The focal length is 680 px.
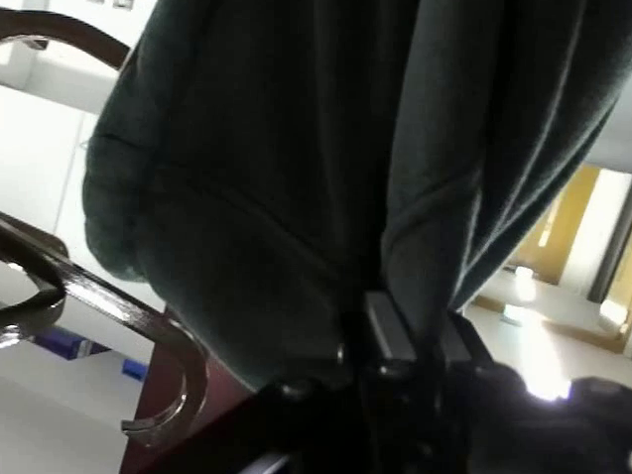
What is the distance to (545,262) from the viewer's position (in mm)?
11442

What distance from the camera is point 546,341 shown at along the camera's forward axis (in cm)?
776.2

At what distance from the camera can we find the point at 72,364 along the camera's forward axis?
2348 mm

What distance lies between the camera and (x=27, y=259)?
0.444m

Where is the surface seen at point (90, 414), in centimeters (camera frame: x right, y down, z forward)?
(-79.4, 62.8, 232.7)

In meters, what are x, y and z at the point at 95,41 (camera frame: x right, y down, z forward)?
(-0.141, -0.125, 0.429)

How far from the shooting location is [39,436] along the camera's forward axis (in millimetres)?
2372

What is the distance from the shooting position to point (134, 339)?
7.259 feet

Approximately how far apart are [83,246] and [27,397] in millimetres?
624

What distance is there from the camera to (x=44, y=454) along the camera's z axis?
2.358m

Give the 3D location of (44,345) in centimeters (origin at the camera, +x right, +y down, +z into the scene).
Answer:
(-91.9, 36.7, 222.7)

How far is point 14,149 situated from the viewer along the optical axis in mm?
2328

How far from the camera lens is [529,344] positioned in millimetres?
7342
